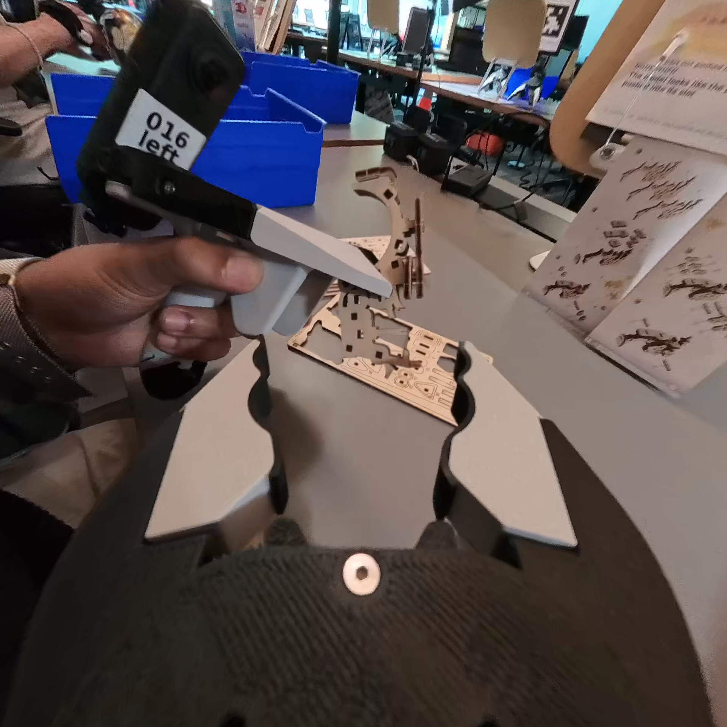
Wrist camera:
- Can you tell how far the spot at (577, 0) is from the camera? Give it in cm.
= 205.3
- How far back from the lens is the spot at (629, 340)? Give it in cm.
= 29.1
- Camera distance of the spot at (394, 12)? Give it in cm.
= 195.7
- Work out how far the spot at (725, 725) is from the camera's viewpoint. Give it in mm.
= 140
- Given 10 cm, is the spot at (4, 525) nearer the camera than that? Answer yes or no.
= No
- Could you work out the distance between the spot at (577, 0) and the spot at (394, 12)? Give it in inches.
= 49.5
